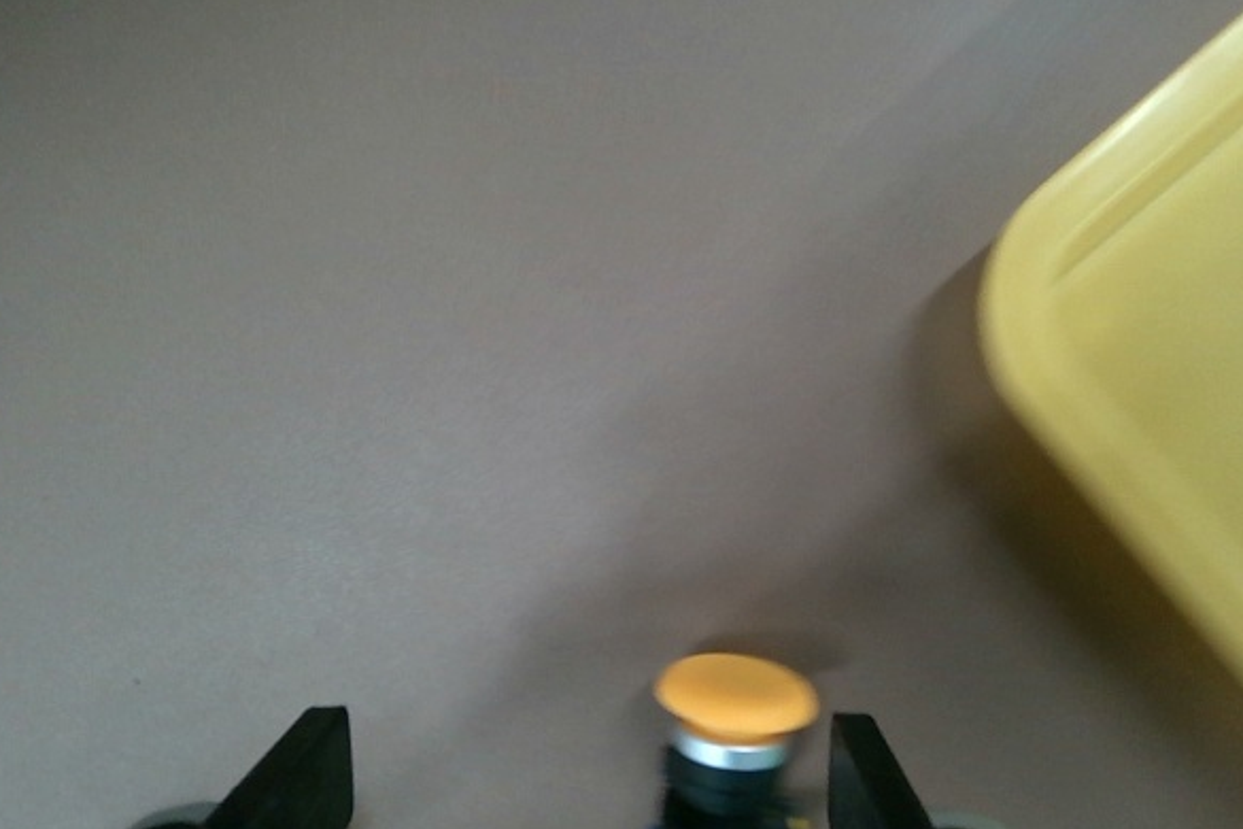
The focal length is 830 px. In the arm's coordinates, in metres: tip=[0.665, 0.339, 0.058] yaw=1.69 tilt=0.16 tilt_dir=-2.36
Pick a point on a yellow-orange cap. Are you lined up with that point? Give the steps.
Yellow-orange cap: pixel (736, 700)
Going straight down, the gripper lands at: (636, 647)
Error right in the picture ~ 0.027 m
Error up in the picture ~ -0.007 m
Picture right, in the arm's axes = (cos(yaw), sin(yaw)) = (cos(1.69), sin(1.69)) = (-0.119, 0.993)
Picture up, in the arm's axes = (-sin(yaw), cos(yaw)) = (-0.993, -0.119)
Move = error right * picture right + error up * picture up = 0.027 * (-0.119, 0.993) + (-0.007) * (-0.993, -0.119) = (0.004, 0.028) m
New position = tip + move = (0.665, 0.339) + (0.004, 0.028) = (0.669, 0.367) m
Distance to move = sqrt(0.004**2 + 0.028**2) = 0.028 m
Lined up (within 0.02 m)? 0.028 >= 0.02, so no
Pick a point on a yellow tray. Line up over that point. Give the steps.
Yellow tray: pixel (1154, 300)
Going straight down, the gripper lands at: (636, 647)
Error right in the picture ~ 0.140 m
Error up in the picture ~ 0.094 m
Picture right, in the arm's axes = (cos(yaw), sin(yaw)) = (cos(1.69), sin(1.69)) = (-0.119, 0.993)
Picture up, in the arm's axes = (-sin(yaw), cos(yaw)) = (-0.993, -0.119)
Move = error right * picture right + error up * picture up = 0.140 * (-0.119, 0.993) + 0.094 * (-0.993, -0.119) = (-0.110, 0.128) m
New position = tip + move = (0.665, 0.339) + (-0.110, 0.128) = (0.555, 0.467) m
Distance to move = sqrt((-0.110)**2 + 0.128**2) = 0.169 m
Lined up before moving (within 0.02 m)? 0.169 >= 0.02, so no
